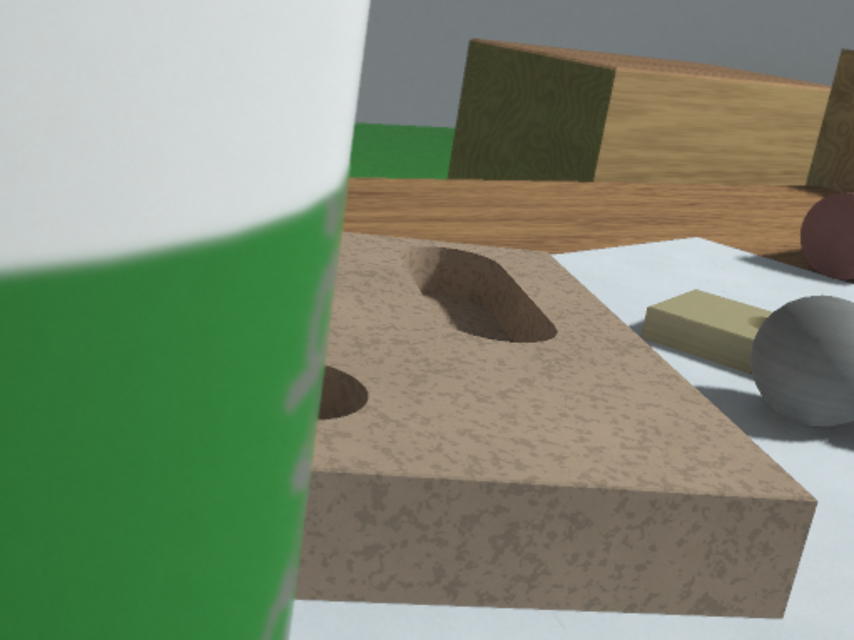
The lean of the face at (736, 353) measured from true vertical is 0°.
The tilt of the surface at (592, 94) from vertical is 0°.
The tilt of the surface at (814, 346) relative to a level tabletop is 64°.
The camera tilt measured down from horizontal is 18°.
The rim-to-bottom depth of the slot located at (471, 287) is 0.017m.
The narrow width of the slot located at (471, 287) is 0.034m.
